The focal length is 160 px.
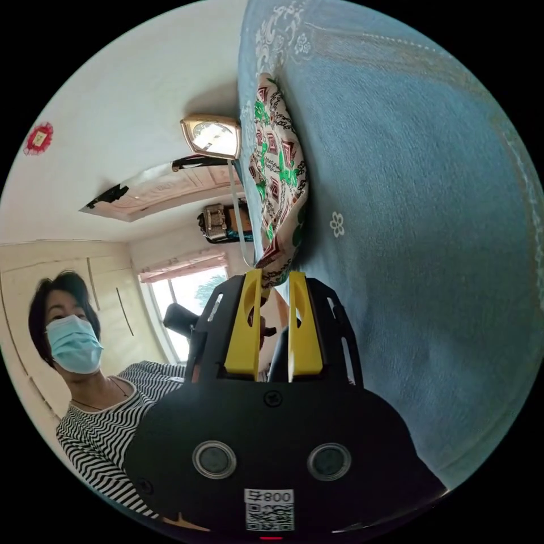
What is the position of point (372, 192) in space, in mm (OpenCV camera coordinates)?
(72, -62, 93)

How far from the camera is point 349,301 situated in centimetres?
15.6

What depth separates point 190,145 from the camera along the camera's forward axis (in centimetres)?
88.1

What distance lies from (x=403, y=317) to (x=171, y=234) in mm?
4279

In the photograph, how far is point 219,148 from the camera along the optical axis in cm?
96.0

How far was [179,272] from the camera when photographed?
11.643ft

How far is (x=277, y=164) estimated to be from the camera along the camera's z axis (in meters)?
0.273

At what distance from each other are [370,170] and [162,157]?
169.5cm

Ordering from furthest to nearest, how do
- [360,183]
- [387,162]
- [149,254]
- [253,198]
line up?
1. [149,254]
2. [253,198]
3. [360,183]
4. [387,162]

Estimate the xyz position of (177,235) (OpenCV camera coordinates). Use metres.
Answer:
(-2.340, -0.997, 3.348)

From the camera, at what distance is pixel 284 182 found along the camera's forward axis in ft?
0.901

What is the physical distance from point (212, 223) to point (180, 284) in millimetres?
2256

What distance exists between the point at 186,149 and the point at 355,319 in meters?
1.639

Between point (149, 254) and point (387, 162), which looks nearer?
point (387, 162)

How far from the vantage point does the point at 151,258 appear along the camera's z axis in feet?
10.996

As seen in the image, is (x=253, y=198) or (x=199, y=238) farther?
(x=199, y=238)

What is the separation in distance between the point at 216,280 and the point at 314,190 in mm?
4017

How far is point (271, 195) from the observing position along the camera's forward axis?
35.5 cm

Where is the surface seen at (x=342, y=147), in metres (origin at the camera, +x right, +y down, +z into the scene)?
(0.061, -0.115, 0.105)

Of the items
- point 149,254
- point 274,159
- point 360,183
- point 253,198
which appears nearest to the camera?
point 360,183

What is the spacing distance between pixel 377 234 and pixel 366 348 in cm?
10.9

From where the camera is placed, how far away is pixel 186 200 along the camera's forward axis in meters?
2.180

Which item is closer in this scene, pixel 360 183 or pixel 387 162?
pixel 387 162
